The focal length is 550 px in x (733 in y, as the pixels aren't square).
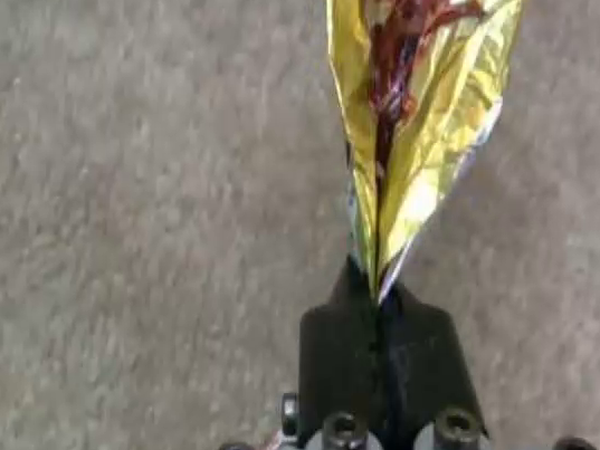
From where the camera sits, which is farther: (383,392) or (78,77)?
(78,77)

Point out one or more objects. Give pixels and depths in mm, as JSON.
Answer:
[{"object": "gold-brown snack wrapper", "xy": [421, 39], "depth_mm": 116}]

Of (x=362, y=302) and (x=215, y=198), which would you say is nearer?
(x=362, y=302)

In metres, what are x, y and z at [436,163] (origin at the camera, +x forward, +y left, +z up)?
(0.114, -0.029, 0.009)

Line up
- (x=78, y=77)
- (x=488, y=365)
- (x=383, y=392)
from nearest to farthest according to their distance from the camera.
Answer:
1. (x=383, y=392)
2. (x=488, y=365)
3. (x=78, y=77)

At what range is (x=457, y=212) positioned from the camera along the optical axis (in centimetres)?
16.1

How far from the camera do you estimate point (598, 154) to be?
0.17m

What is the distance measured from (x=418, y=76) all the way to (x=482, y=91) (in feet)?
0.04

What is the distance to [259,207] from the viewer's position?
0.16 m

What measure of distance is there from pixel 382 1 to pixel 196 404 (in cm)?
8.4

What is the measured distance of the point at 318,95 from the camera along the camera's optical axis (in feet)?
0.56

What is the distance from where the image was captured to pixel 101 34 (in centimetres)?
17.2

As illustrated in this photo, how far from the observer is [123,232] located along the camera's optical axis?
0.495 feet

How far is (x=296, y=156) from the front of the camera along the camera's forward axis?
0.533 ft

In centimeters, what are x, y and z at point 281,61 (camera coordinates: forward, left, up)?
(17.3, 0.6, 3.8)

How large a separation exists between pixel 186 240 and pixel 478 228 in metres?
0.09

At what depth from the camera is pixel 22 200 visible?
15.2 cm

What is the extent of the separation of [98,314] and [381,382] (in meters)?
0.08
